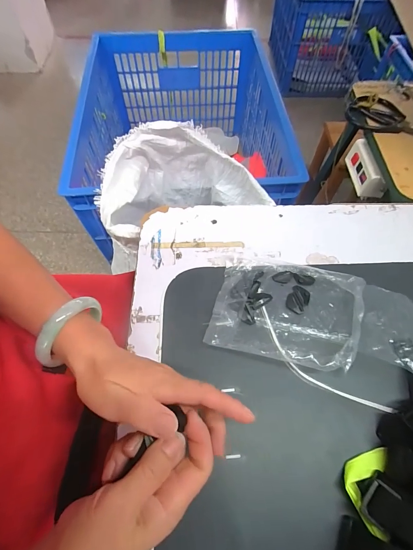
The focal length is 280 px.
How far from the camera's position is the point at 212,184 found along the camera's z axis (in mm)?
656

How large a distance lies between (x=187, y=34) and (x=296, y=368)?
3.997 ft

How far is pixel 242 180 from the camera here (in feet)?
2.00

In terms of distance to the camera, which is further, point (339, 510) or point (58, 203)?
point (58, 203)

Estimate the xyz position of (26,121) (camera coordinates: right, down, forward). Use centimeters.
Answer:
(-113.9, -97.5, 177.5)

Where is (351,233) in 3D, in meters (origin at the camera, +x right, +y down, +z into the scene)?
(0.221, -0.064, 0.426)

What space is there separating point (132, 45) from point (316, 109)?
3.552ft

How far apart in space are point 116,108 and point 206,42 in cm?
42.1

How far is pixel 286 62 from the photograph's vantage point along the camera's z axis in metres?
1.70

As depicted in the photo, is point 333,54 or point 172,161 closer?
point 172,161

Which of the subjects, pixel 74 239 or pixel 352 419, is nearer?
pixel 352 419

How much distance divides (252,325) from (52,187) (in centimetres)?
135.0

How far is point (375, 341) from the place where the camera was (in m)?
0.30

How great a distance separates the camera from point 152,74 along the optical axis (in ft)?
3.69

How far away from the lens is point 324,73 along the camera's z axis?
1.75 metres

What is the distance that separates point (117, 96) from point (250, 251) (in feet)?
3.55

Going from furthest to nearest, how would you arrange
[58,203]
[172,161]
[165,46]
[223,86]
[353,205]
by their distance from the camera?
[58,203], [223,86], [165,46], [172,161], [353,205]

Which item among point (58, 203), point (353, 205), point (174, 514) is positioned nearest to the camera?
point (174, 514)

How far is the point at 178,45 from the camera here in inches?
41.09

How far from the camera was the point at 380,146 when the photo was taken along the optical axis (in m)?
0.51

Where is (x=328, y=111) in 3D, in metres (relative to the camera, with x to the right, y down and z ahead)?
(0.681, -0.918, 1.567)

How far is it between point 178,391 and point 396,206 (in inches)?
17.68

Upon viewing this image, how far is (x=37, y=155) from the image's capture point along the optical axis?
150.8cm
